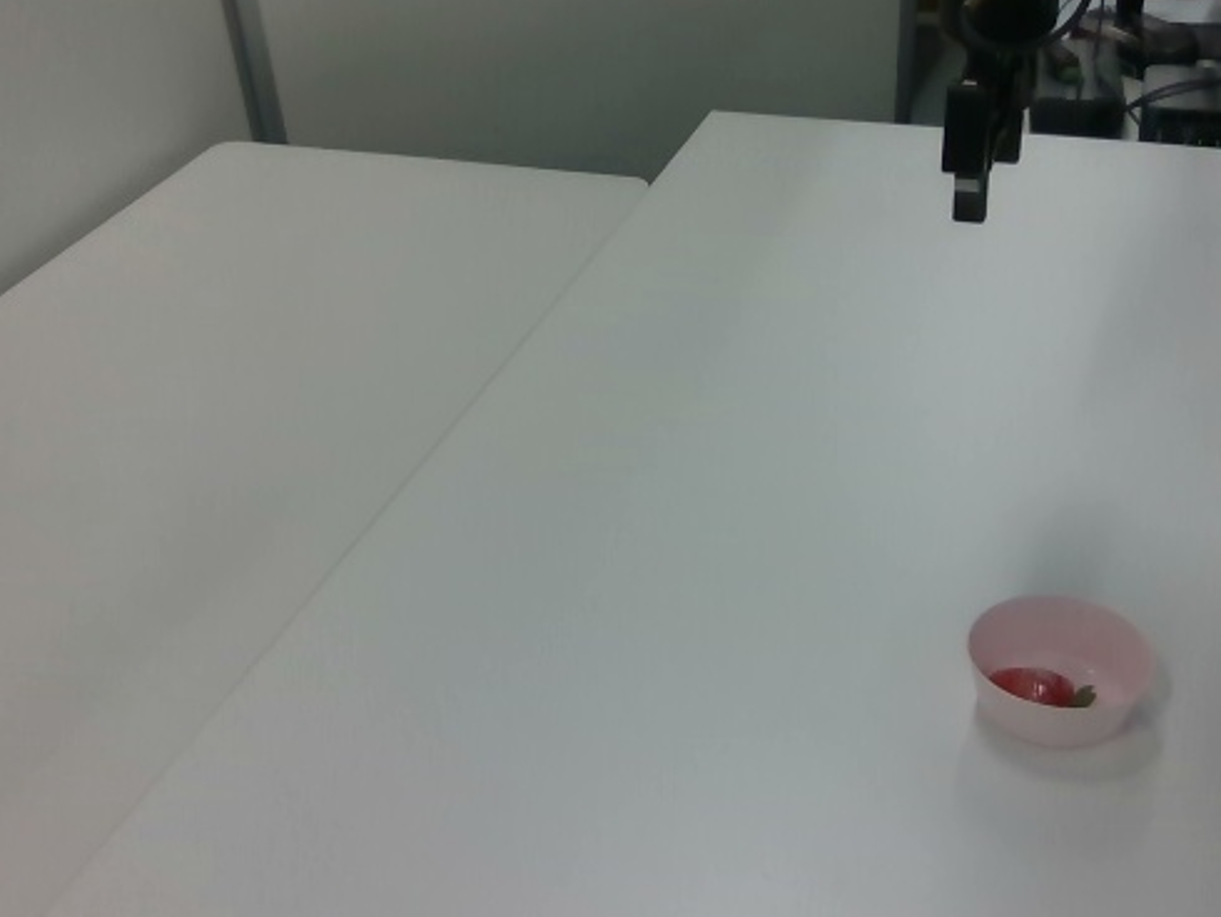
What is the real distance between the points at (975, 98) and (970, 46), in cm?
4.0
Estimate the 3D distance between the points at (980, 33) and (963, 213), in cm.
11.7
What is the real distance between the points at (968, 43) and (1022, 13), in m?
0.037
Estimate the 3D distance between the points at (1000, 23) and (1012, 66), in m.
0.059
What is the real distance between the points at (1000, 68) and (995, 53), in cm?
1.6
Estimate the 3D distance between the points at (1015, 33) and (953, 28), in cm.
3.9
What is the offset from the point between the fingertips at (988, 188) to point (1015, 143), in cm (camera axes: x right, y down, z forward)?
2.4, -3.6, 1.7
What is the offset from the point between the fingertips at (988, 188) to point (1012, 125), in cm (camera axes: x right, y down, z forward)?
2.0, -4.6, 1.1
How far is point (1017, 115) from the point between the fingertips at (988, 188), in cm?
5.6
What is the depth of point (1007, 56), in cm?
98.4
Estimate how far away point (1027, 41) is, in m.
0.956
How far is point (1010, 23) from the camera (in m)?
0.947
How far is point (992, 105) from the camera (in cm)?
98.6
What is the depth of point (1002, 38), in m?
0.952
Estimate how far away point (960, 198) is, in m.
1.008
